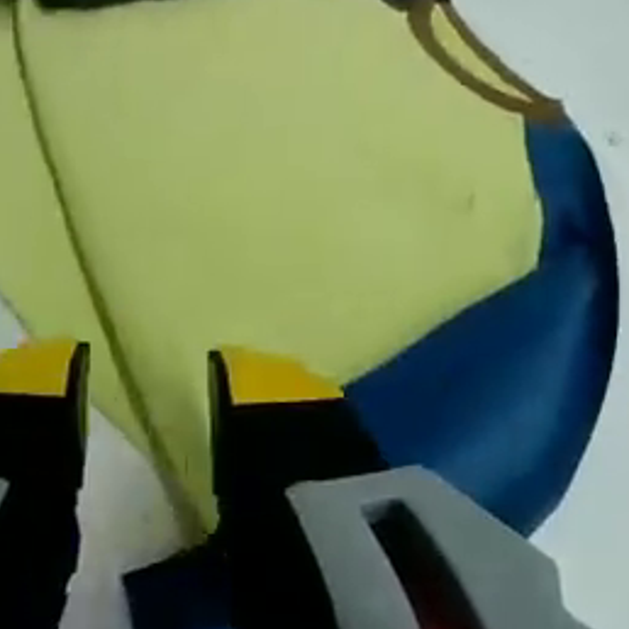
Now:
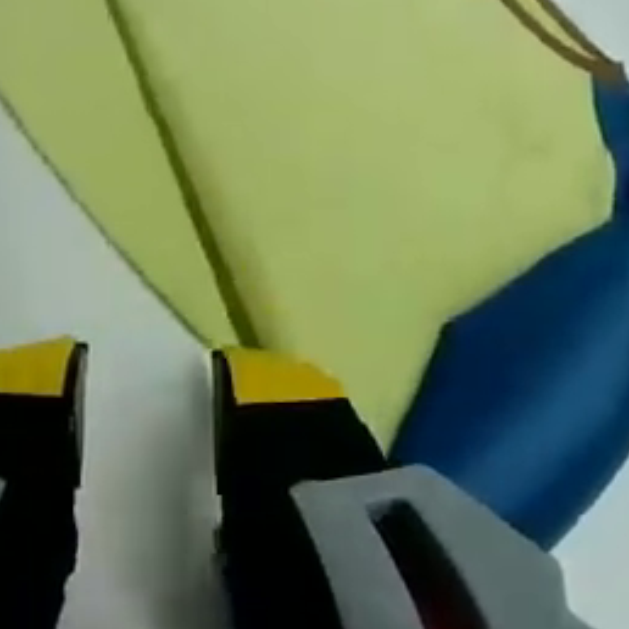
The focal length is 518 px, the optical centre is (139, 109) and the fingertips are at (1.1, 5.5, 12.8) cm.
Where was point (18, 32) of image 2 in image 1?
out of view
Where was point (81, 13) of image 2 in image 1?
[3, 112]
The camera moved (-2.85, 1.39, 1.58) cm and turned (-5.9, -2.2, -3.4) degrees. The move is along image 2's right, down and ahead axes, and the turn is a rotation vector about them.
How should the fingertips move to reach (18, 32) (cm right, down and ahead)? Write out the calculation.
Same point in image 1: out of view, so can't triangulate
Depth by eye ~ 21.0 cm
Right of the camera ~ -5.1 cm
Down from the camera ~ -3.2 cm
From the fingertips = (right, down, depth) - fingertips = (-5.1, -3.2, 21.0) - (1.1, 5.5, 12.8) = (-6.2, -8.7, 8.2) cm
If I closed now, would that point be between the fingertips? no
